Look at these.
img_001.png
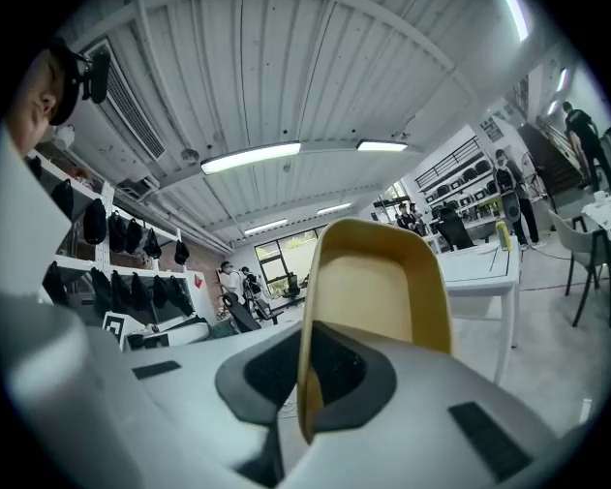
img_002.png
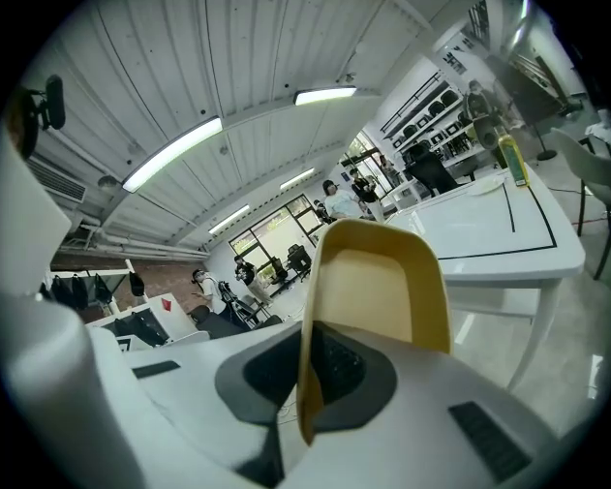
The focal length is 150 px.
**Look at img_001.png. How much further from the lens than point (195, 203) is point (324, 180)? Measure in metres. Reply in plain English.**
The depth of point (324, 180) exceeds that of point (195, 203) by 1.04 metres.

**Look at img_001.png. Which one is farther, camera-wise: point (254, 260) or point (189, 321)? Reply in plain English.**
Looking at point (254, 260) and point (189, 321), the one further back is point (254, 260).

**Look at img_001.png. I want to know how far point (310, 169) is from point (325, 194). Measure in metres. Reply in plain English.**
The real-world distance between point (310, 169) and point (325, 194) is approximately 1.45 metres.

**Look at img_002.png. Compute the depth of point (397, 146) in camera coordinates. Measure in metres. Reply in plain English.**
The estimated depth of point (397, 146) from the camera is 2.63 metres.

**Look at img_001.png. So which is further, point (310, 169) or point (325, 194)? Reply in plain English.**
Seen from the camera, of point (310, 169) and point (325, 194) the further one is point (325, 194).

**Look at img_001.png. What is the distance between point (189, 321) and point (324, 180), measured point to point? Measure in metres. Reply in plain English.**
The real-world distance between point (189, 321) and point (324, 180) is approximately 3.71 metres.

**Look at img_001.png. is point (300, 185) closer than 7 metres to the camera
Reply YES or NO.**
YES

